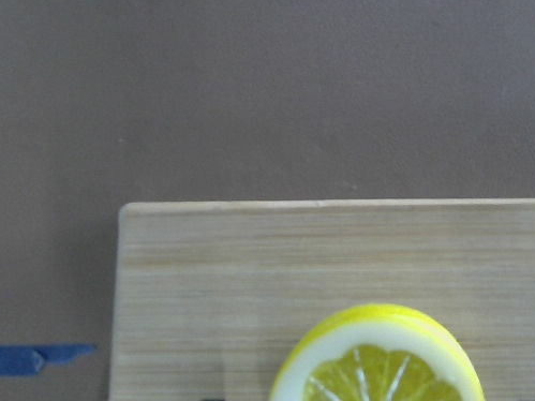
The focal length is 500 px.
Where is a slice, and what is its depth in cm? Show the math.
Pixel: (372, 352)
Endpoints: (292, 352), (463, 352)
Size in pixels = 463 − 292 = 171 px
Actual size ≈ 4.4 cm
Depth = focal length × actual size ÷ size in pixels = 500 × 4.4 ÷ 171 = 12.9 cm
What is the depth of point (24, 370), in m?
0.170
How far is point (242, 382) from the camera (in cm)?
15.3
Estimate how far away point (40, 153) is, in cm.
18.1
